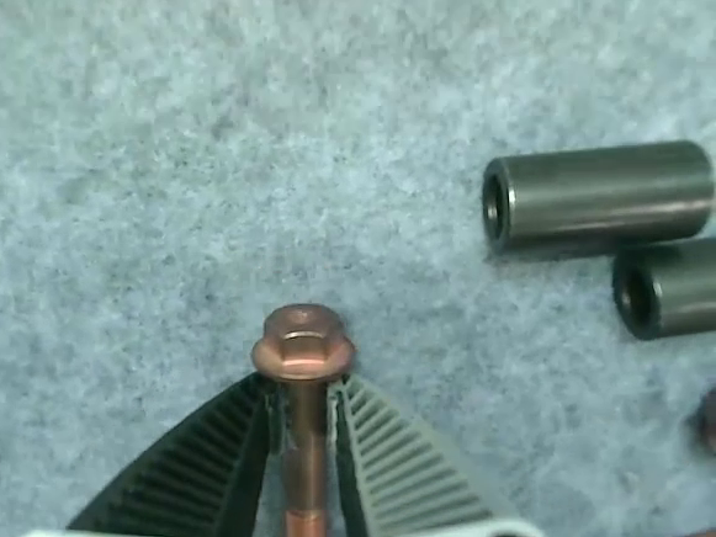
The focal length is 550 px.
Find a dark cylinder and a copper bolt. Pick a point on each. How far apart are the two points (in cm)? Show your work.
Dark cylinder: at (605, 200), depth ≈ 9.2 cm
Copper bolt: at (303, 351), depth ≈ 10.5 cm
Gap in the image plane ≈ 5.7 cm
Depth gap = 10.5 − 9.2 = 1.3 cm
Straight-line distance = √(gap in the image plane² + depth gap²) = √(5.7² + 1.3²) = 5.8 cm
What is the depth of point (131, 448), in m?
0.134
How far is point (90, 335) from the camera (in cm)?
12.4
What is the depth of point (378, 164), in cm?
10.8
